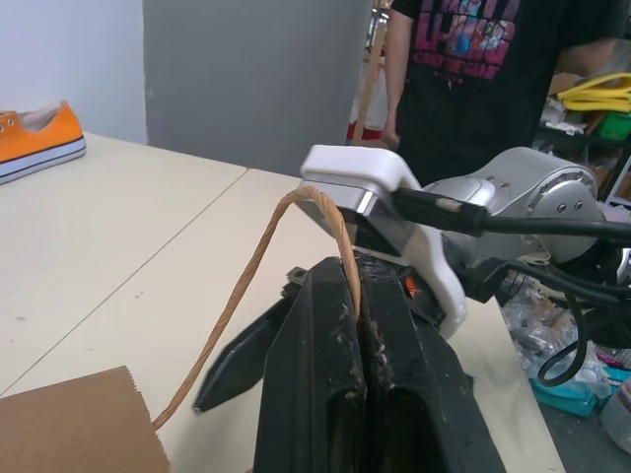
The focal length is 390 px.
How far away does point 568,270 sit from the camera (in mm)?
230

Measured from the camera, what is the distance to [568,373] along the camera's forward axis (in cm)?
29.1

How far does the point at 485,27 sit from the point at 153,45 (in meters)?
0.746

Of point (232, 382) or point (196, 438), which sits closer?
point (232, 382)

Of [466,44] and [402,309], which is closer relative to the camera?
[402,309]

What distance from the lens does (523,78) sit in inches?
34.91

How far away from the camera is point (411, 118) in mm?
968

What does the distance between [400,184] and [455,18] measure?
94.7cm

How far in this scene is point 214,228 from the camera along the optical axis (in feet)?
1.543

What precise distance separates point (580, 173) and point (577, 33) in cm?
88.0

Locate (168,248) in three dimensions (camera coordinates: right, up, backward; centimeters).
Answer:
(-15.9, -1.1, -41.8)

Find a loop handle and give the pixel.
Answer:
(258, 253)

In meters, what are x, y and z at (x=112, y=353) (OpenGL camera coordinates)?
(-0.153, -0.087, -0.292)

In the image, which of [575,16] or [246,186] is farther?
[575,16]

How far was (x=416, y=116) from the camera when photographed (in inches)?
37.69

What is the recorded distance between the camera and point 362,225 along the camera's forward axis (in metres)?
0.139

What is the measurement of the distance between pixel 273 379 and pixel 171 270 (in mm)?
354

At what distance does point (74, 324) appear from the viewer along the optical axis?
308 mm
